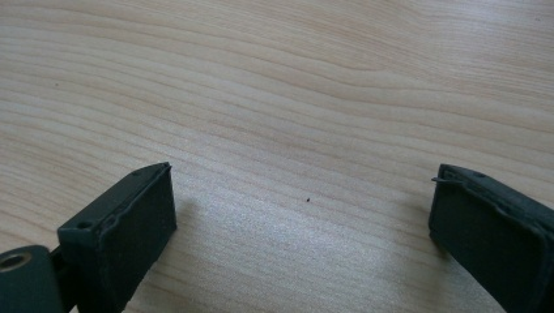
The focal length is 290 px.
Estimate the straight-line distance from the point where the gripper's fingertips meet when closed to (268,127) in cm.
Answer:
2.3

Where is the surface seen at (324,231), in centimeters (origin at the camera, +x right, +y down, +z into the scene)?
(1.7, 2.6, 9.8)

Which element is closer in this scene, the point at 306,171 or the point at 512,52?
the point at 306,171

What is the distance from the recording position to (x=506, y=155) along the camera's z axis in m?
0.111

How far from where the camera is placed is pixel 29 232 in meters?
0.098

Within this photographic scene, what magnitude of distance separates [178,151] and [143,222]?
0.047 metres

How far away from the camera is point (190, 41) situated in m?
0.140

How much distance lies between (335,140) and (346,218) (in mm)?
32

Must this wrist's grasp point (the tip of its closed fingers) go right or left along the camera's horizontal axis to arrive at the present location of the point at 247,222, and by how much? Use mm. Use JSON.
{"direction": "left", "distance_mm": 19}

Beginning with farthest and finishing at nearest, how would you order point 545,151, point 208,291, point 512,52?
point 512,52 → point 545,151 → point 208,291

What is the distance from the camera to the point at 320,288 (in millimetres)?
90

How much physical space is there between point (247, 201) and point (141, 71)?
8.2cm

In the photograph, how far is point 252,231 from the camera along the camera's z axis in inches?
3.86

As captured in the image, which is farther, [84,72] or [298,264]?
[84,72]

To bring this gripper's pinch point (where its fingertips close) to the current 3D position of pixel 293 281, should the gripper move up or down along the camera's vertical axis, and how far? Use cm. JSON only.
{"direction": "down", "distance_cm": 3.4}

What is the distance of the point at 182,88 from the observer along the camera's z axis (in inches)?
4.98

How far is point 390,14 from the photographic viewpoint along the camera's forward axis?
0.489 ft

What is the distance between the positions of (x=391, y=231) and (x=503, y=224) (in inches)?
1.55

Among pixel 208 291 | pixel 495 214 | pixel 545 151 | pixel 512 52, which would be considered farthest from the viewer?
pixel 512 52

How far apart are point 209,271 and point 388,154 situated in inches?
3.09

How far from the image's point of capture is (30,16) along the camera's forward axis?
0.491 ft

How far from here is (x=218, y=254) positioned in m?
0.095

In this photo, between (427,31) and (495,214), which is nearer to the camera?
(495,214)

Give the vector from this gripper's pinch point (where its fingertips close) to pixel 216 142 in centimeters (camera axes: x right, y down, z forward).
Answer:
(-3.3, -1.2, 0.1)

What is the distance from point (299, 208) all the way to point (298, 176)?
12 mm

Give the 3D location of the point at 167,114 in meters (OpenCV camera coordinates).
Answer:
(-0.046, -0.018, 0.120)

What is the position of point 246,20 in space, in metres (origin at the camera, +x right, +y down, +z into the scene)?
(-0.016, -0.071, 0.147)
